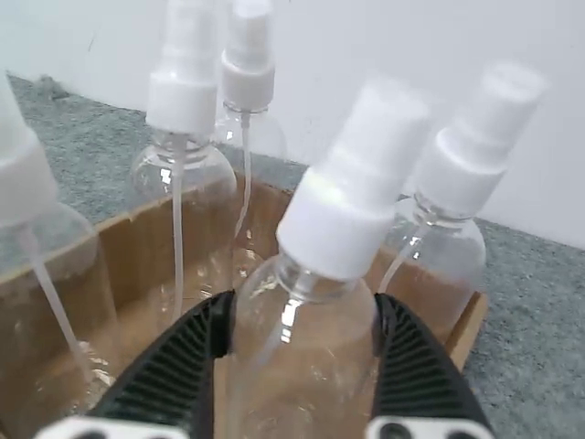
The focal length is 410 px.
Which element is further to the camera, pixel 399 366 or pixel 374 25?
pixel 374 25

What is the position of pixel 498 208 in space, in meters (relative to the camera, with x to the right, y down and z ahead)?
(0.202, -0.012, 0.422)

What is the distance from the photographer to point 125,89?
497 mm

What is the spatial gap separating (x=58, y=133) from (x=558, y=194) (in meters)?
0.525

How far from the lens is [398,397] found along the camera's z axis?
0.082 meters

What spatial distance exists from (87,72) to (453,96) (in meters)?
0.421

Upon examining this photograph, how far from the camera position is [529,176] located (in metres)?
0.396

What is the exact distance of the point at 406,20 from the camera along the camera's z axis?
36.6cm

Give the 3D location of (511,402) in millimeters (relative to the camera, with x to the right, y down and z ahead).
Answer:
(101, 87, 198)

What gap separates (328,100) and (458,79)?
125mm

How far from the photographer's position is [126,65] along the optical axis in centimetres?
47.9

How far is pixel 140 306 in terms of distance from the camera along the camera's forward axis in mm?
219

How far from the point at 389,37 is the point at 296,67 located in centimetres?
9.6

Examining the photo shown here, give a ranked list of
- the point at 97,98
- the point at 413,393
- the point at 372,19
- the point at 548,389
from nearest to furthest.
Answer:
the point at 413,393, the point at 548,389, the point at 372,19, the point at 97,98

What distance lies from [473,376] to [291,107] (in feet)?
1.062

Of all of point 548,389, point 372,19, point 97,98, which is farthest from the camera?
point 97,98

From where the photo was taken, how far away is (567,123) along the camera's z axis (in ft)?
1.189

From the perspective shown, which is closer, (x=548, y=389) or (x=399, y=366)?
(x=399, y=366)

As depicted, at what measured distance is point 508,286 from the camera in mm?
262

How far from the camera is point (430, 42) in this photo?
1.207 feet

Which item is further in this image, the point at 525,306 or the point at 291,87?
the point at 291,87

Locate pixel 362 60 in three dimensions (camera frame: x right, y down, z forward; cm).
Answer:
(5.9, -15.3, 39.5)
